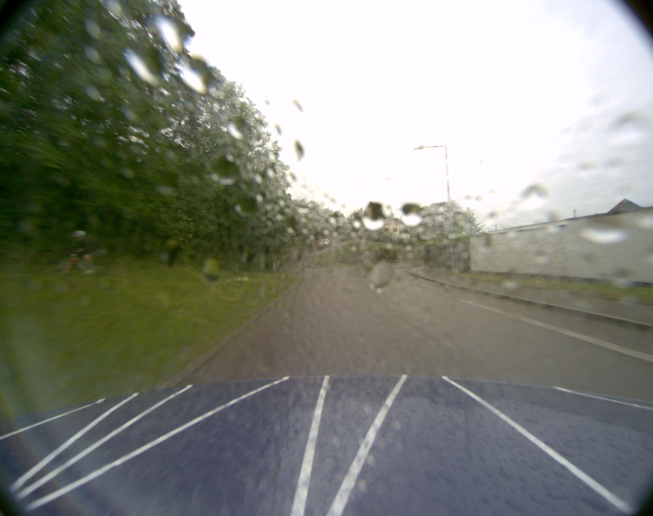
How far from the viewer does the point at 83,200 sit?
32.0ft

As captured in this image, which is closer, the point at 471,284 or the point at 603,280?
the point at 603,280

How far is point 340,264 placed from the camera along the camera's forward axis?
3830 centimetres

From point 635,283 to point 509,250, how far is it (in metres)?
4.83

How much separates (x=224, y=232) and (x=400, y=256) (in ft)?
149

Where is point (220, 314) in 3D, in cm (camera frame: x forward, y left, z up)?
(595, 278, -140)

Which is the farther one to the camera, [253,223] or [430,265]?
[430,265]

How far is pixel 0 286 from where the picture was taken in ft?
13.5

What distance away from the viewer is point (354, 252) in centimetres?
4427

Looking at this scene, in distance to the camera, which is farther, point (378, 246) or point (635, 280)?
point (378, 246)

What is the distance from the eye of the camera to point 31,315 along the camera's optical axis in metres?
4.05

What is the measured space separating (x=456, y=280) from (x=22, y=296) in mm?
15524

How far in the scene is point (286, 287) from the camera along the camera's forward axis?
1196 cm

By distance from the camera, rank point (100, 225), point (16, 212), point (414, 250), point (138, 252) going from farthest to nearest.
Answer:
point (414, 250) > point (138, 252) > point (100, 225) > point (16, 212)

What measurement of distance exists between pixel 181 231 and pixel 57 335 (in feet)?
23.6

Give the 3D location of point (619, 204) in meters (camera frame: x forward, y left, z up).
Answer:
(32.46, -41.29, 7.97)

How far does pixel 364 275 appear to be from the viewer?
21070 millimetres

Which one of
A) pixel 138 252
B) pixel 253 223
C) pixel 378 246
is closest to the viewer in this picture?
pixel 138 252

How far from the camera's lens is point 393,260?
50.6m

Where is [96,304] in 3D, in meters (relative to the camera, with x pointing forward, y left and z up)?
(4.87, 4.90, -0.94)

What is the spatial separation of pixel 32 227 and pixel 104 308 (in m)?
4.97

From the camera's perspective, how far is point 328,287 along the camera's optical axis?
43.0ft

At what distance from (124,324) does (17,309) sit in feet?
5.34
